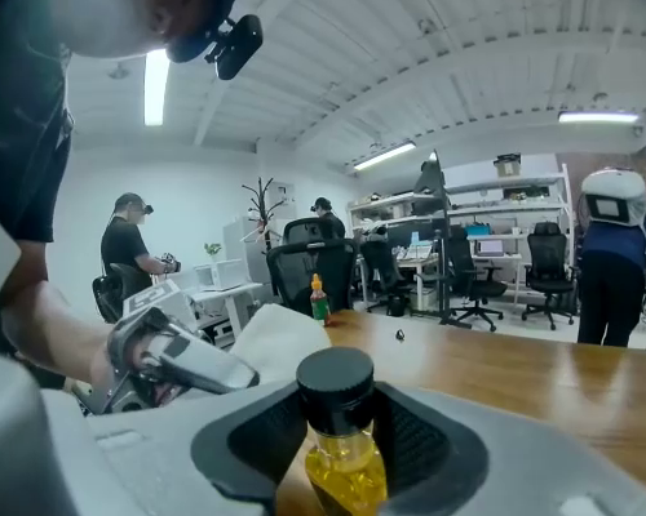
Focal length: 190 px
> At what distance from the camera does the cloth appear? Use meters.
0.15 meters
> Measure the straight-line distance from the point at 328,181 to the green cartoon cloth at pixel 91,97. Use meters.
I don't see the green cartoon cloth anywhere in the frame.
